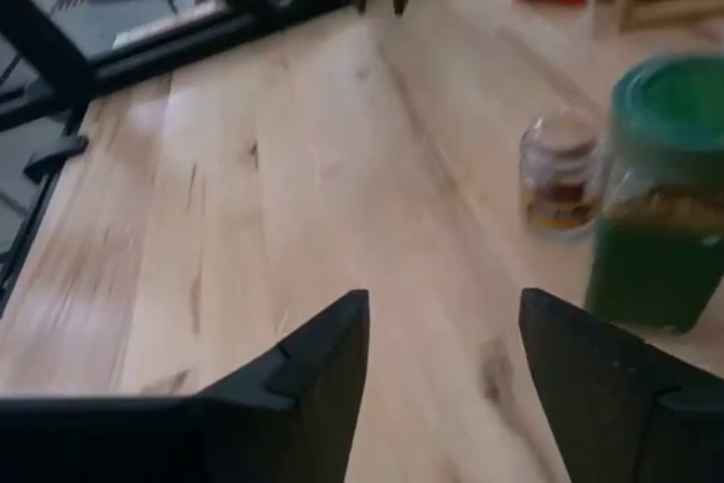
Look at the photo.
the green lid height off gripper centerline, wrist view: Up by 4.9 centimeters
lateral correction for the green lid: Right
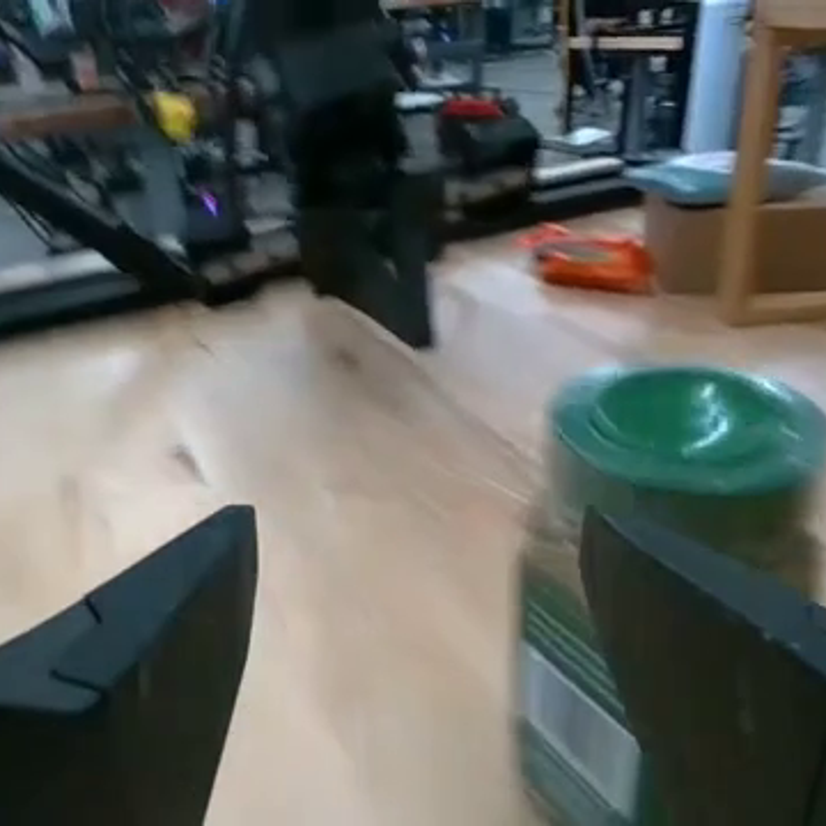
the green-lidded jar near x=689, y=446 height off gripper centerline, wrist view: Up by 0.2 centimeters
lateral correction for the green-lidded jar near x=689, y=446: Right
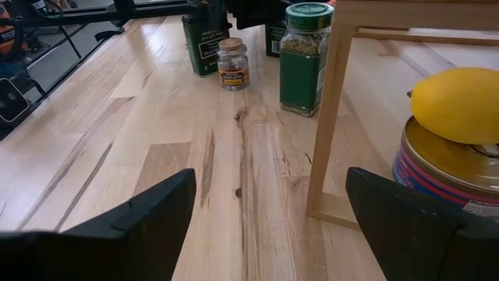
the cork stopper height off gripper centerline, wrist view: Up by 5.7 centimeters
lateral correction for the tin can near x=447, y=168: Right
